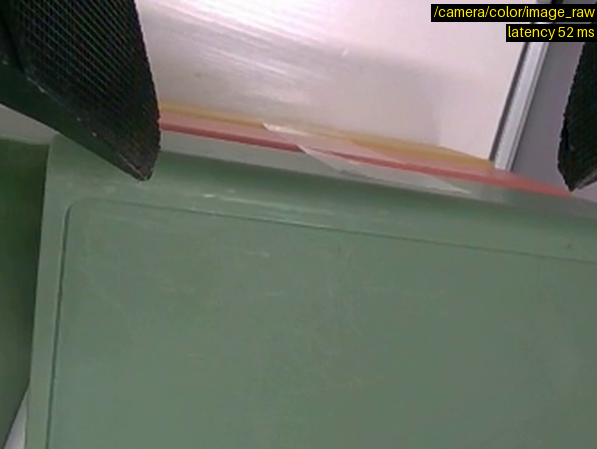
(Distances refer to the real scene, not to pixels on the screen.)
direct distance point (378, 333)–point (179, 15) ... 0.244 m.
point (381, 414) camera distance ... 0.211 m.
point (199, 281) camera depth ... 0.189 m.
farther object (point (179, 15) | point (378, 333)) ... Point (179, 15).
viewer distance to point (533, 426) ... 0.223 m.
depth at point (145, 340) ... 0.190 m.
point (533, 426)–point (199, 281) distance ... 0.120 m.
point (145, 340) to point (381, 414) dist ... 0.075 m.
